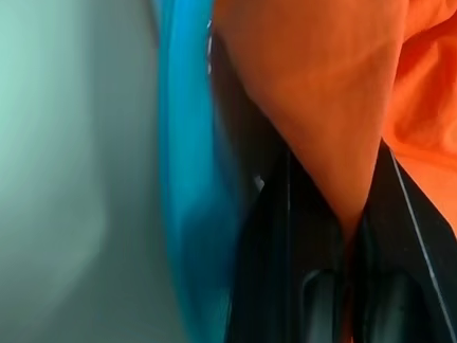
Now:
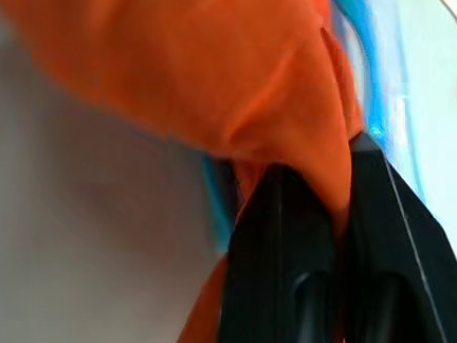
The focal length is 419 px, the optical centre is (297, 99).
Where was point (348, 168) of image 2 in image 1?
moved
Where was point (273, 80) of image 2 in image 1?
moved
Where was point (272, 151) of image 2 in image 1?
moved
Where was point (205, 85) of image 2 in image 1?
moved
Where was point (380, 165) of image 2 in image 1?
on the gripper
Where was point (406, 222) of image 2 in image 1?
on the gripper
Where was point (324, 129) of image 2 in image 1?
moved
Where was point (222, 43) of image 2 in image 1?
moved
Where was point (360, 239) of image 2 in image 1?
on the gripper
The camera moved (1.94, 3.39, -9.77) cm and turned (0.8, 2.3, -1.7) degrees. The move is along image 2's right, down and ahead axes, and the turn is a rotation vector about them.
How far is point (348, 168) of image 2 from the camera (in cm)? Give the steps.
In image 1: it moved, so can't triangulate
Depth ≈ 6.6 cm
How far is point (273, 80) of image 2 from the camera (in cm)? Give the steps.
In image 1: it moved, so can't triangulate
Depth ≈ 6.9 cm
